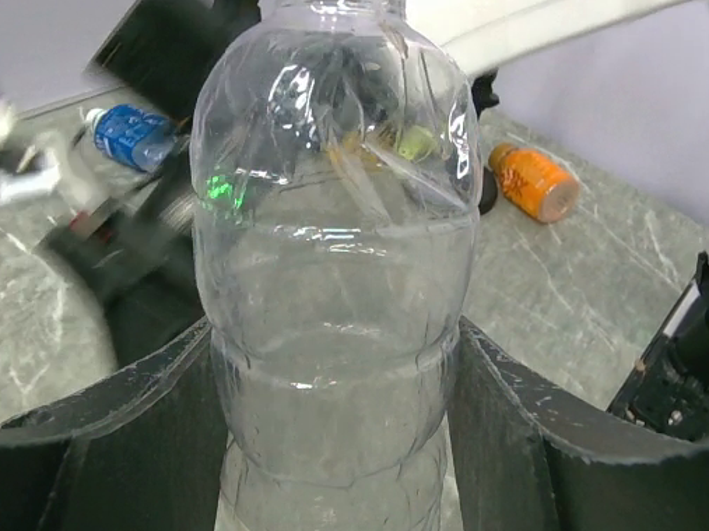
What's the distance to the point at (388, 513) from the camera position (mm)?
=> 112 millimetres.
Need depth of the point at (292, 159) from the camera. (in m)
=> 0.093 metres.
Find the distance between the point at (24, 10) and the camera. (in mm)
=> 622 millimetres.
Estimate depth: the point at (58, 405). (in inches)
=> 3.3 inches.
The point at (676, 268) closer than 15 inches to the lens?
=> No.
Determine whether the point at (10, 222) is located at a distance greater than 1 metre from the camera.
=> No.
